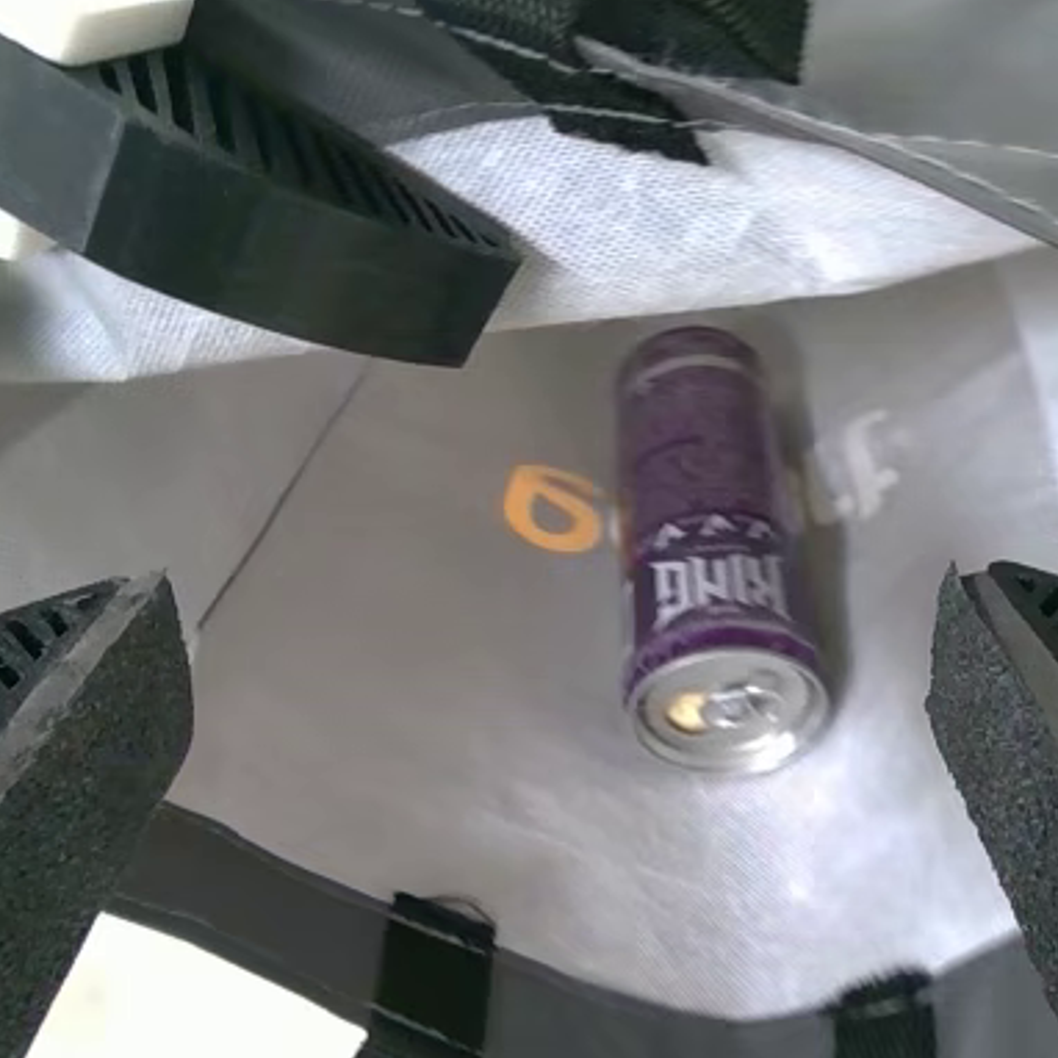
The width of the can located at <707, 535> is 49 millimetres.
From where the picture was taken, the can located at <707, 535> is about 307 millimetres away.
